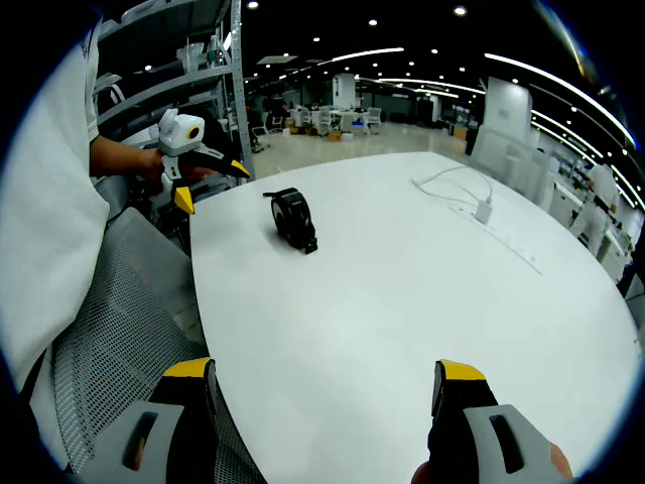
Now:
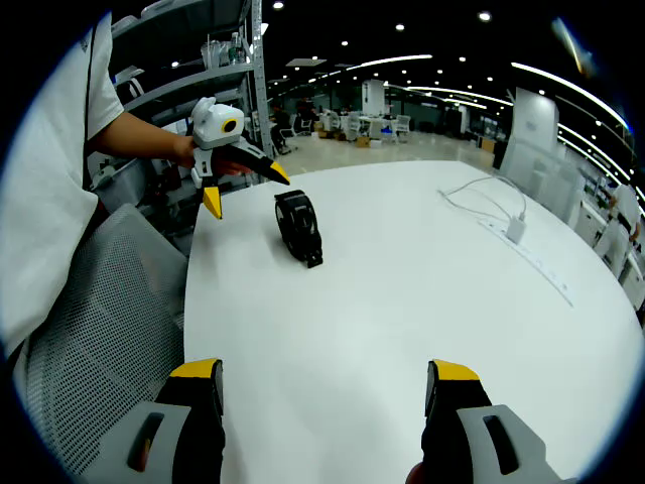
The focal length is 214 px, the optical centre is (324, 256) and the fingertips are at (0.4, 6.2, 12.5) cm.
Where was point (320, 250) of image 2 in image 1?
[314, 238]
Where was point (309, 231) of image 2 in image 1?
[304, 223]
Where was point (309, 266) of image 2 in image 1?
[306, 253]
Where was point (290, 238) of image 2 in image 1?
[288, 230]
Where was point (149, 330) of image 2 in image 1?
[162, 326]
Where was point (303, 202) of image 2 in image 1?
[298, 198]
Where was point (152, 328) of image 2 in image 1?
[165, 324]
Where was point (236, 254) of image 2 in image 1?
[237, 248]
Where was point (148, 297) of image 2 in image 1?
[158, 295]
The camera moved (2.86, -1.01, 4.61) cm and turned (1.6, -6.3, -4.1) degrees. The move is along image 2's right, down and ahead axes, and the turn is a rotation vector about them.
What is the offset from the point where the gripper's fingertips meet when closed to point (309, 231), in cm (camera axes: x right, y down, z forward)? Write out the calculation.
Match in image 1: (304, 223)
Lens distortion: small
Corrected for the turn = (304, 223) rotated by (-1.6, 6.3, 4.1) degrees = (330, 229)
Disparity in x = 330 − 309 = 21 px
Pixels from centre = 330 − 324 = 6 px
Depth = (focal length × move right − pixels from centre × move ahead) / disparity = (214 × 2.86 − 6 × 4.61) / 21 = (612.04 − 27.66) / 21 = 584.38 / 21 = 27.8 cm
Right of the camera = (x − centre x) × depth / focal length = (309 − 324) × 27.8 / 214 = -1.9 cm
Down from the camera = (y − centre y) × depth / focal length = (231 − 256) × 27.8 / 214 = -3.2 cm
From the fingertips = (right, down, depth) − fingertips = (-1.9, -3.2, 27.8) − (0.4, 6.2, 12.5) = (-2.3, -9.4, 15.3) cm
Between the fingers? no
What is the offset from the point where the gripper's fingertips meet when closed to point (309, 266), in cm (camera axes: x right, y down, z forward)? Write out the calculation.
Match in image 1: (306, 253)
Lens distortion: small
Corrected for the turn = (306, 253) rotated by (-1.6, 6.3, 4.1) degrees = (330, 259)
Disparity in x = 330 − 309 = 21 px
Pixels from centre = 330 − 324 = 6 px
Depth = (focal length × move right − pixels from centre × move ahead) / disparity = (214 × 2.86 − 6 × 4.61) / 21 = (612.04 − 27.66) / 21 = 584.38 / 21 = 27.8 cm
Right of the camera = (x − centre x) × depth / focal length = (309 − 324) × 27.8 / 214 = -1.9 cm
Down from the camera = (y − centre y) × depth / focal length = (266 − 256) × 27.8 / 214 = 1.3 cm
From the fingertips = (right, down, depth) − fingertips = (-1.9, 1.3, 27.8) − (0.4, 6.2, 12.5) = (-2.3, -4.9, 15.3) cm
Between the fingers? no
